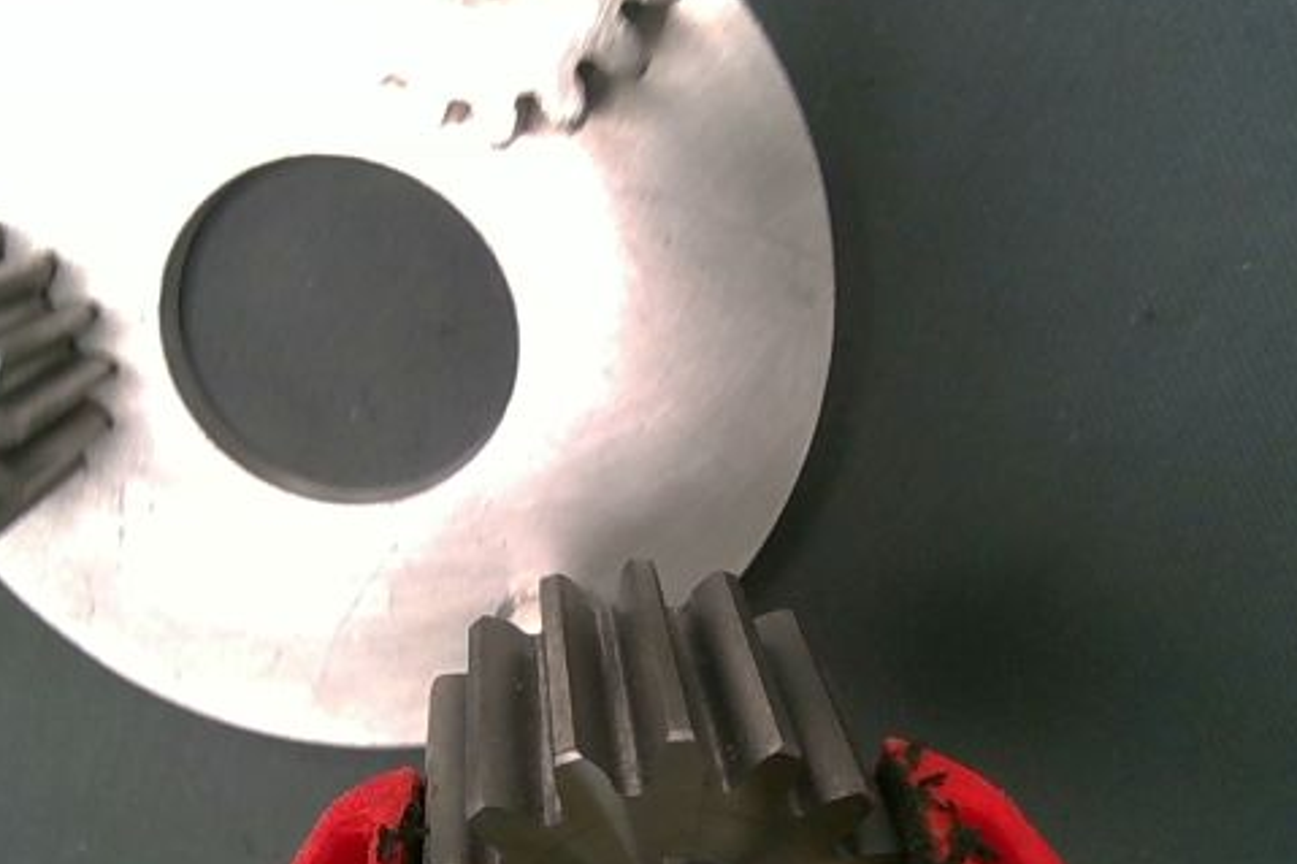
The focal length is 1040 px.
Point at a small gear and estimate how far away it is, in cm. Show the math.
Position in the image: (662, 835)
Endpoints: (429, 812), (881, 812)
Size in the image = 881 - 429 = 452 px
Physical size: about 3.7 cm
Depth = focal length * physical size / size in the image = 1040 * 3.7 / 452 = 8.5 cm
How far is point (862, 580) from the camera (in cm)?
16.6
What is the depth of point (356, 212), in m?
0.145
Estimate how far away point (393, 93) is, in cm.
13.4
